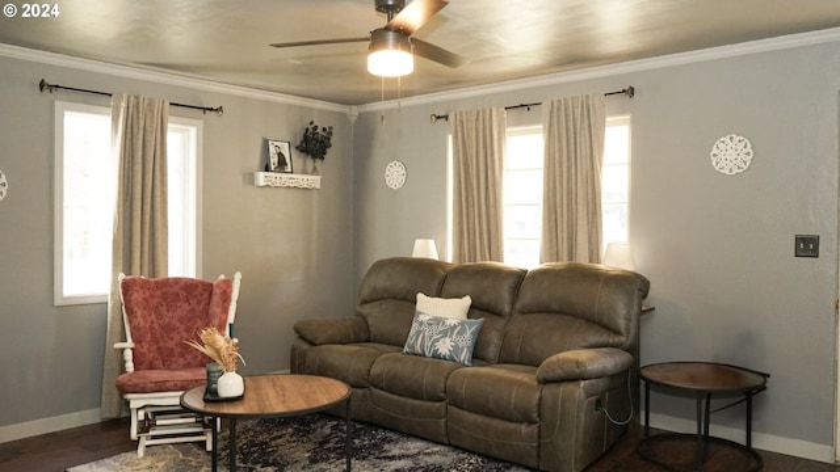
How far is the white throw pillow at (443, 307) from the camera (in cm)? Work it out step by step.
Edge pixels: (415, 305), (470, 307)
Actual size ≈ 38.1 cm
Apparent size = sqrt((470 - 415)^2 + (307 - 305)^2) = 55 px
Focal length ≈ 690 px
Depth = focal length * actual size / apparent size = 690 * 38.1 / 55 = 478.0 cm
